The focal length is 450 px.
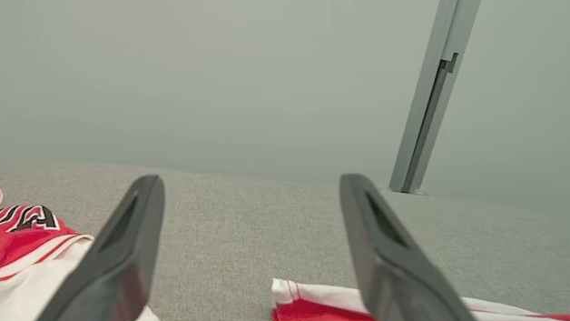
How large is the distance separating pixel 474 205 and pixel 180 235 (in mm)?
357

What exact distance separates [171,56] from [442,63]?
46.3cm

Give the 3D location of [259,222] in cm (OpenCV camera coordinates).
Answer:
(-2.5, 5.8, 41.4)

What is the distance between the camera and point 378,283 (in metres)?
0.081

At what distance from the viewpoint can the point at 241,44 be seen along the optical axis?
2.354ft

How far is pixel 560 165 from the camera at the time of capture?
34.18 inches

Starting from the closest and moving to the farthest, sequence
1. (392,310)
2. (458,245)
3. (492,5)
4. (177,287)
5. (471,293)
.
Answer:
(392,310), (177,287), (471,293), (458,245), (492,5)

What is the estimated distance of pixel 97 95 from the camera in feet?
2.376

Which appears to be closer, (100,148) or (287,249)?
(287,249)

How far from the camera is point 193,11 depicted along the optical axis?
0.689 metres

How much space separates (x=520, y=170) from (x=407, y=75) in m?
0.308

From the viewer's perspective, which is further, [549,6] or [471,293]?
[549,6]

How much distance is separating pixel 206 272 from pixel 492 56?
0.662m

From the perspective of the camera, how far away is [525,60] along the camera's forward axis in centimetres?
78.3

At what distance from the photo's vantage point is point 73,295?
7.1cm

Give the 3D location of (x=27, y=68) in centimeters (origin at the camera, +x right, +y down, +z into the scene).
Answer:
(-41.8, -14.9, 69.4)

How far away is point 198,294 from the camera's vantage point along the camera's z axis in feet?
1.014

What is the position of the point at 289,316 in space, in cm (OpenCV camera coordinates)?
(0.2, 10.1, 28.7)

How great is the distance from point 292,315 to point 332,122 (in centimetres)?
53.2

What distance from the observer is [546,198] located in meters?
0.891

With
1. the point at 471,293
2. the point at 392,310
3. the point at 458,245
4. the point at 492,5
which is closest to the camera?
the point at 392,310

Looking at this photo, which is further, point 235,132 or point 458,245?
point 235,132

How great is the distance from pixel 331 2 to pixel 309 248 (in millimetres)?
465
